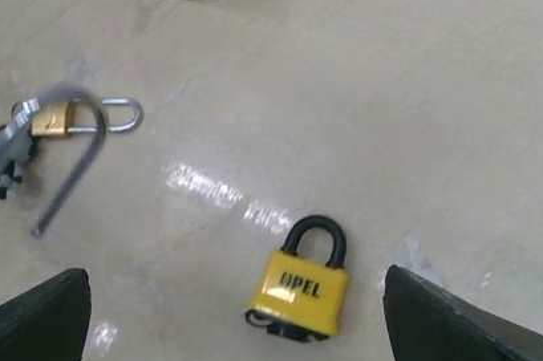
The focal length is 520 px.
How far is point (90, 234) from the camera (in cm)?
35.2
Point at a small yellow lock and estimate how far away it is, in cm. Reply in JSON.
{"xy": [296, 304], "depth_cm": 27.3}
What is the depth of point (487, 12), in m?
0.295
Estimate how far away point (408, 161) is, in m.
0.296
